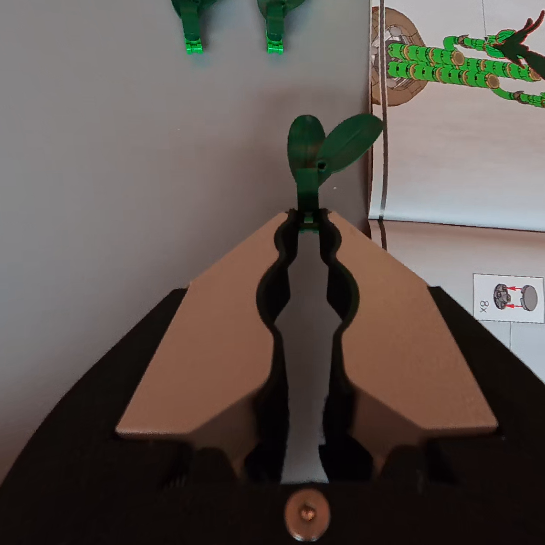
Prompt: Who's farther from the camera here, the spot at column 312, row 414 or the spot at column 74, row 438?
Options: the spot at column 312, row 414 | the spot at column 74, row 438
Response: the spot at column 312, row 414

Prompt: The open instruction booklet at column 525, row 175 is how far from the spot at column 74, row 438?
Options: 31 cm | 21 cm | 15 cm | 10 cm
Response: 21 cm

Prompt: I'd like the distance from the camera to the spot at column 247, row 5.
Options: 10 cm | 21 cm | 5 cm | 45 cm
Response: 21 cm

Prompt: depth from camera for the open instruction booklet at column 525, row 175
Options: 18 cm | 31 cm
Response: 18 cm

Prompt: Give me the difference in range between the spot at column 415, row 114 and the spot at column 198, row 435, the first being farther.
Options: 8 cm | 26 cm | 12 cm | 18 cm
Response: 12 cm

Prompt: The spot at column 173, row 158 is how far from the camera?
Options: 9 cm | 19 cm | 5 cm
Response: 19 cm

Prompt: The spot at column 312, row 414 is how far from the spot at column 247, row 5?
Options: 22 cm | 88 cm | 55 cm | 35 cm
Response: 22 cm

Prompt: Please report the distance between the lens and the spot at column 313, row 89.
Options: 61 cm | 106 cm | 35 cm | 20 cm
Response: 20 cm

